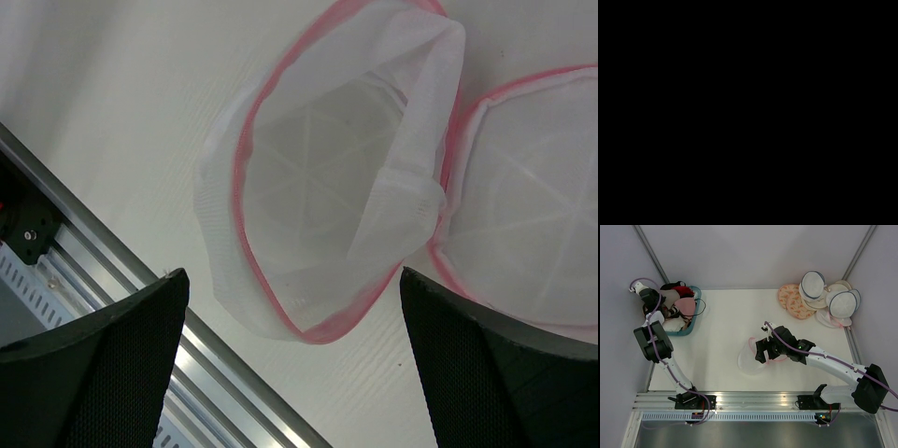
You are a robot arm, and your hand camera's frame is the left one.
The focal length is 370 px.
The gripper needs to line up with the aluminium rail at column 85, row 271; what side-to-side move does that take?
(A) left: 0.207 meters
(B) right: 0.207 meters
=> A
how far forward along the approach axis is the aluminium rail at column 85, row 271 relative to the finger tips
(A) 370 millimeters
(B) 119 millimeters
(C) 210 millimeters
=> B
